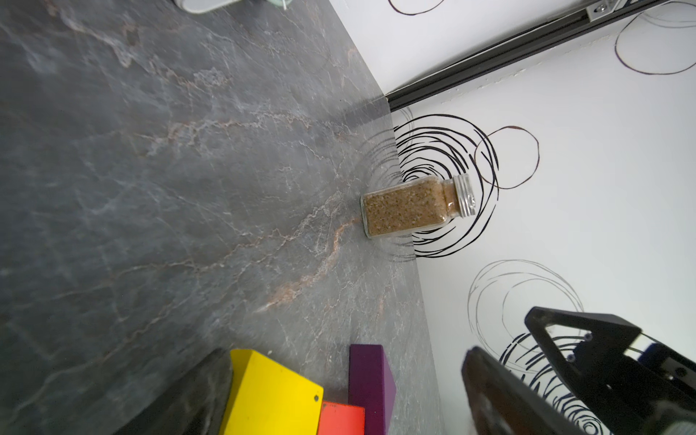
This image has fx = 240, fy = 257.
> What lateral offset separates the yellow block @ (270, 392) from the gripper's fingertips, in cm?
3 cm left
> Looking at this photo, what's the depth of the yellow block @ (270, 392), in cm?
11 cm
> In the picture from the camera on the wrist, what's the up/down difference between the yellow block @ (270, 392) and the gripper's direction line, in cm?
2 cm down
